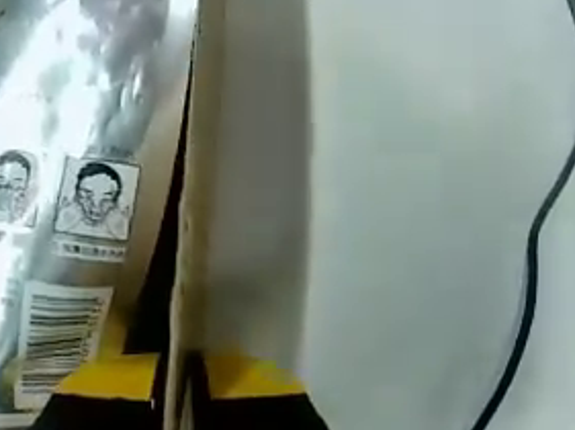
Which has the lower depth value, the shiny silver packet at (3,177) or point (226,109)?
the shiny silver packet at (3,177)
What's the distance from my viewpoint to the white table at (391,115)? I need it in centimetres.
16.2 centimetres
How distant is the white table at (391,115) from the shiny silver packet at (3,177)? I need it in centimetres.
13.6 centimetres
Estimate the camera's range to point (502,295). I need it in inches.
6.2 inches
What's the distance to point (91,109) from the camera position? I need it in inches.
3.5 inches
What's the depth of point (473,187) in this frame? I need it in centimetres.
16.1 centimetres
